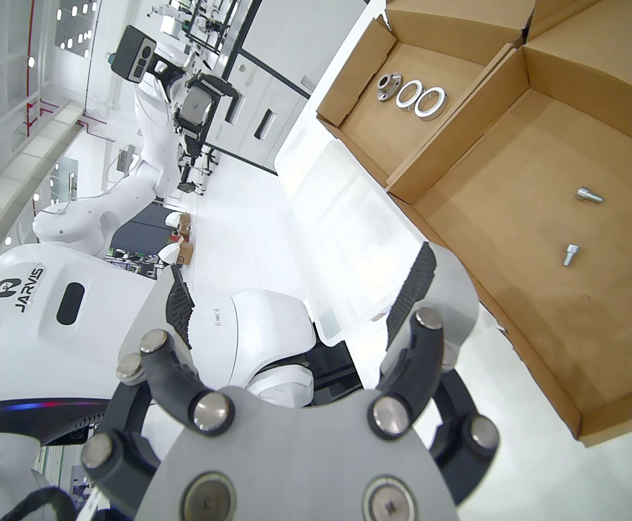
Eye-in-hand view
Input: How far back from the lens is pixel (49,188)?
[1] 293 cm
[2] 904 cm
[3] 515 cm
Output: [3] 515 cm
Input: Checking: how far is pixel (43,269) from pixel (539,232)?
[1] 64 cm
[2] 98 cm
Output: [1] 64 cm
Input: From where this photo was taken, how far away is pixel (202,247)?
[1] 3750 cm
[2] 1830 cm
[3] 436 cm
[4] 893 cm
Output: [3] 436 cm
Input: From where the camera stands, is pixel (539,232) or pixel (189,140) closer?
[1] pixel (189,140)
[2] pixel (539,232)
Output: [2] pixel (539,232)
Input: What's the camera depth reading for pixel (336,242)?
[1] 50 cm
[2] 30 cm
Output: [1] 50 cm
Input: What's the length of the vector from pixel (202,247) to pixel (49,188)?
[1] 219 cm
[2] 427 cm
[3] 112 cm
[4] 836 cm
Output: [2] 427 cm
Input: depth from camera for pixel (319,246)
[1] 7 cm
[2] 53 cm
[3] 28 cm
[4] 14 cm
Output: [2] 53 cm
